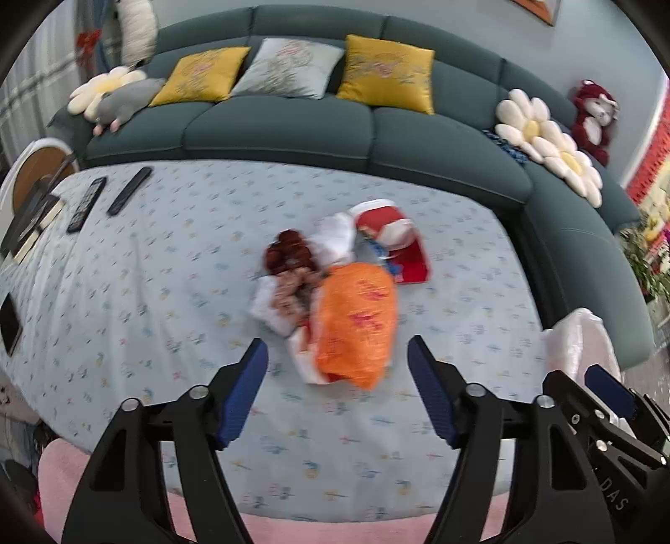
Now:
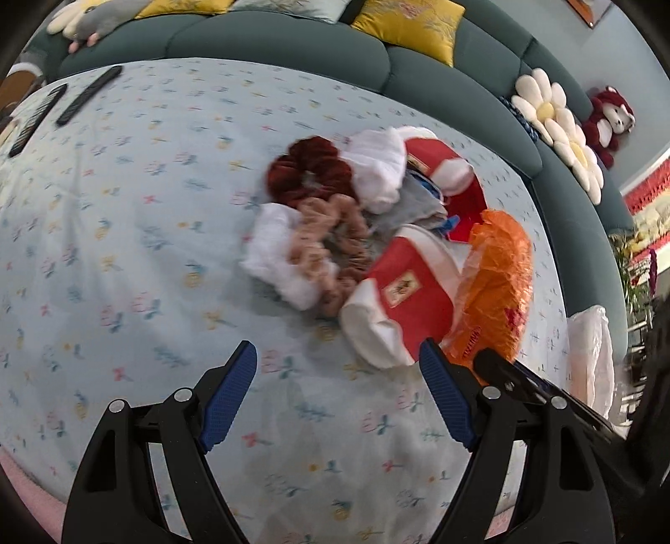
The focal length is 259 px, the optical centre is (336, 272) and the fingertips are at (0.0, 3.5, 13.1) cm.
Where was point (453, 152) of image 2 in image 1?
[400, 213]
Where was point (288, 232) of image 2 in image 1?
[272, 292]
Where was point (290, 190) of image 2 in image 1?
[278, 266]
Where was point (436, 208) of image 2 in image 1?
[377, 263]
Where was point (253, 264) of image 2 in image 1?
[255, 311]
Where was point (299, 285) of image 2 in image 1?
[279, 320]
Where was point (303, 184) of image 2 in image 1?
[285, 261]
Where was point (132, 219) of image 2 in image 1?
[183, 288]
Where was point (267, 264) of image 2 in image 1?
[262, 310]
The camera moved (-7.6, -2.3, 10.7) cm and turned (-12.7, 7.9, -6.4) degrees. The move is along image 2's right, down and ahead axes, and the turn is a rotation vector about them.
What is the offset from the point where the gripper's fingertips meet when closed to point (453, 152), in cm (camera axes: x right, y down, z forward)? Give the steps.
Same point in image 1: (400, 213)
Lens distortion: too large to triangulate
Depth by eye ≈ 25.1 cm
Right of the camera ≈ 13.4 cm
Down from the camera ≈ -13.7 cm
From the fingertips = (right, down, depth) − fingertips = (13.4, -13.7, 25.1) − (0.0, 3.5, 13.1) = (13.4, -17.2, 12.0) cm
Would closing now pinch that exact spot? no
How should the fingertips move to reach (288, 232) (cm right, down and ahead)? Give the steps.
Same point in image 1: (272, 292)
Lens distortion: small
With the camera's turn undone = (272, 292) rotated by (12.7, -7.9, 6.4) degrees = (233, 224)
Parallax in x = 233 − 288 = -55 px
Pixels from centre = 233 − 336 = -103 px
Depth = (focal length × move right − pixels from centre × move ahead) / parallax = (259 × (-7.6) − (-103) × 10.7) / (-55) = (-1968.4 − (-1102.1)) / (-55) = -866.3 / (-55) = 15.8 cm
Right of the camera = (x − centre x) × depth / focal length = (288 − 336) × 15.8 / 259 = -2.9 cm
Down from the camera = (y − centre y) × depth / focal length = (232 − 272) × 15.8 / 259 = -2.4 cm
From the fingertips = (right, down, depth) − fingertips = (-2.9, -2.4, 15.8) − (0.0, 3.5, 13.1) = (-2.9, -5.9, 2.7) cm
Would closing now pinch that exact spot? no
